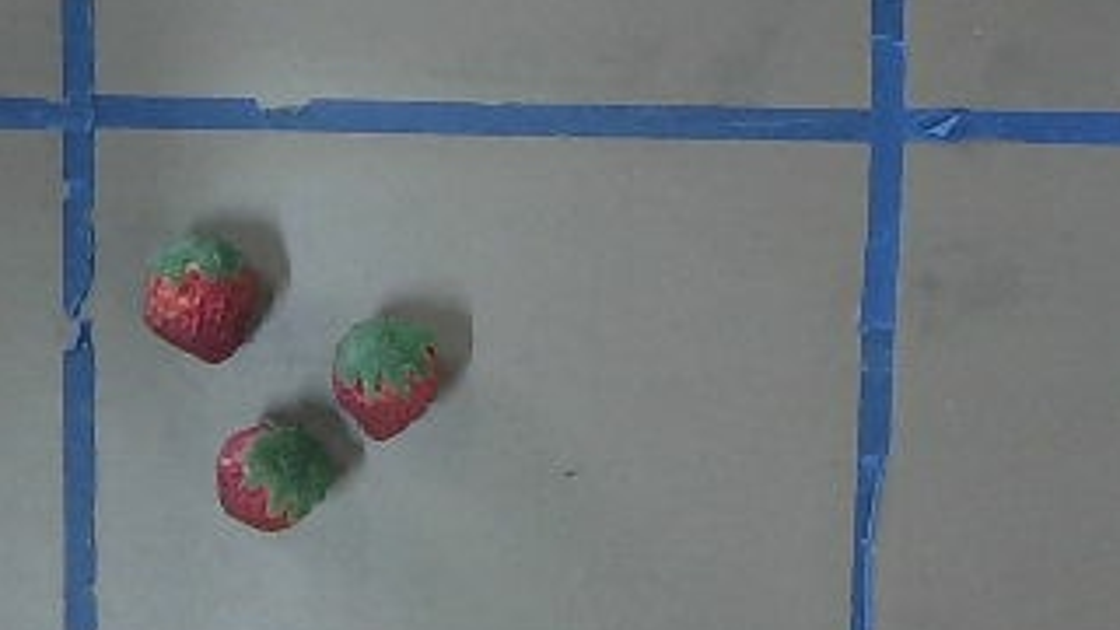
the strawberry at (208, 295) grasp width (cm)	3.3
